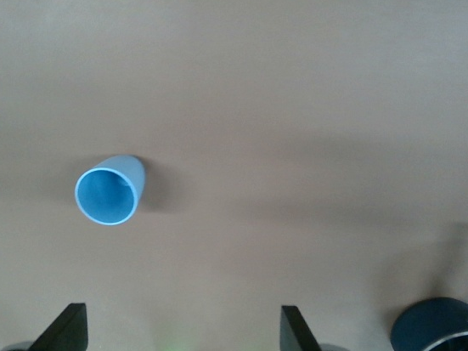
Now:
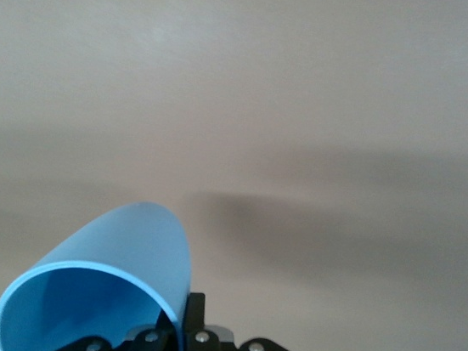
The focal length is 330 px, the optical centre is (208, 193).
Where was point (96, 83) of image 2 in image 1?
[10, 52]
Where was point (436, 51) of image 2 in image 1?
[223, 38]
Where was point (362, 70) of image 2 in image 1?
[182, 48]
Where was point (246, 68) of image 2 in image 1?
[111, 45]
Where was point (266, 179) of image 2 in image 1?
[131, 120]
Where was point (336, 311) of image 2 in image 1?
[187, 209]
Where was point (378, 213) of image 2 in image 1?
[203, 141]
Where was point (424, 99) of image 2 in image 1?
[220, 67]
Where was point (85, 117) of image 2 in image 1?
[4, 76]
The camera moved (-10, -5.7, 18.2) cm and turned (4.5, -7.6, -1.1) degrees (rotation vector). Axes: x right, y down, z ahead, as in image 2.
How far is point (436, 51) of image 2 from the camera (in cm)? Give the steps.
Same point in image 1: (223, 38)
Lens distortion: small
Without the rotation = (223, 38) rotated by (-4.5, 7.6, 1.1) degrees = (269, 67)
Disparity in x = 269 − 436 = -167 px
Pixels from centre = 269 − 208 = 61 px
Depth = (focal length × move right − pixels from centre × move ahead) ÷ disparity = (330 × (-10) − 61 × 18.2) ÷ (-167) = (-3300 − 1110.2) ÷ (-167) = -4410.2 ÷ (-167) = 26.4 cm
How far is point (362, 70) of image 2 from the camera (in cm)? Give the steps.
Same point in image 1: (182, 48)
Lens distortion: small
Without the rotation = (182, 48) rotated by (-4.5, 7.6, 1.1) degrees = (228, 78)
Disparity in x = 228 − 362 = -134 px
Pixels from centre = 228 − 208 = 20 px
Depth = (focal length × move right − pixels from centre × move ahead) ÷ disparity = (330 × (-10) − 20 × 18.2) ÷ (-134) = (-3300 − 364) ÷ (-134) = -3664 ÷ (-134) = 27.3 cm
